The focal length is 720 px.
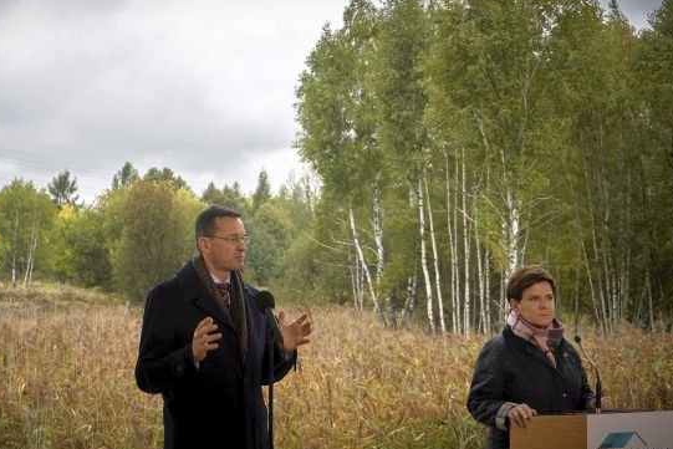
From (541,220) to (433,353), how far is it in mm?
10869

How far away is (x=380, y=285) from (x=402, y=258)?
0.93m

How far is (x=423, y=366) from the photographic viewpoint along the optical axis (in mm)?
6871

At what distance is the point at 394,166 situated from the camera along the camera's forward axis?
17.0m

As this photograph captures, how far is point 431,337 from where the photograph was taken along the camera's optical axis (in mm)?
10682

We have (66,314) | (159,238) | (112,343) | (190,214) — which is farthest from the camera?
(190,214)

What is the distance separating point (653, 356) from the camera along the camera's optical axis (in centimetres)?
801

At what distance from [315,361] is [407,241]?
490 inches

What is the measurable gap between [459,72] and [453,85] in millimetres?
284

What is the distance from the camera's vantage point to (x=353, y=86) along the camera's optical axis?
19.6 m

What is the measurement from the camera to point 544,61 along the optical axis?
46.6 ft

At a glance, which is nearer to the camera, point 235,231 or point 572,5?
point 235,231

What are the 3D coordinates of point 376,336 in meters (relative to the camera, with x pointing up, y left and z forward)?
(-1.50, -0.53, 9.57)

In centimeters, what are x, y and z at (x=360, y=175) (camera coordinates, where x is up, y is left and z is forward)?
(130, -63, 1915)

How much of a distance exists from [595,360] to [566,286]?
1185 cm

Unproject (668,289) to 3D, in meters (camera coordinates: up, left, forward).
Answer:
(-1.51, -7.75, 16.81)

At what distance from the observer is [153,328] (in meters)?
3.00

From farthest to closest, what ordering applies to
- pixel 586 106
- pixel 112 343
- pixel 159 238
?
pixel 159 238 > pixel 586 106 > pixel 112 343

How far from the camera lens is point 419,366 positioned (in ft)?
22.2

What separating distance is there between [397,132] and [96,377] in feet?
38.6

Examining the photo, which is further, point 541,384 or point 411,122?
point 411,122

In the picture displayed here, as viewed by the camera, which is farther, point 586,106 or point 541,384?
point 586,106

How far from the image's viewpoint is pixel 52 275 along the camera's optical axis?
2040 inches
